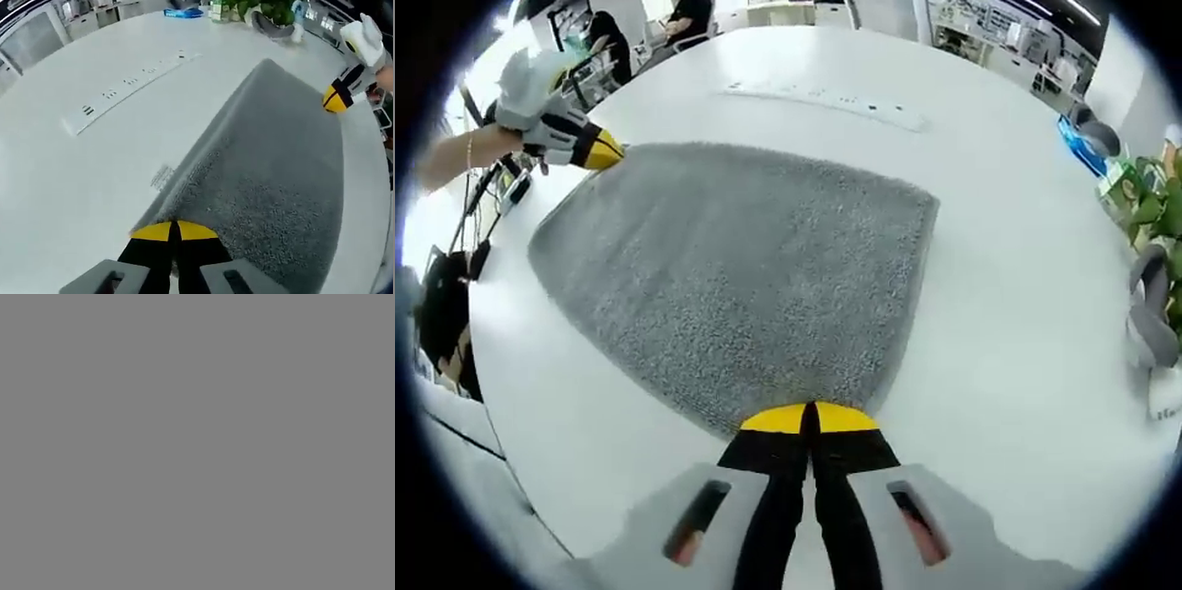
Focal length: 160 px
**Question:** Can you see whether the long white power strip @ 126,86 or the grey towel @ 272,169 is farther from the camera?
**Answer:** The long white power strip.

**Question:** Next, the distance between the long white power strip @ 126,86 and the surface at 188,37. I need it in centimetres.
**Answer:** 26 cm.

**Question:** Camera-to-surface at 188,37 range (centimetres)?
**Answer:** 37 cm.

**Question:** Give me the range from the camera to the surface at 184,138. I need it in centimetres.
**Answer:** 17 cm.

**Question:** Need depth of the surface at 314,181 from the camera. I need it in centimetres.
**Answer:** 14 cm.

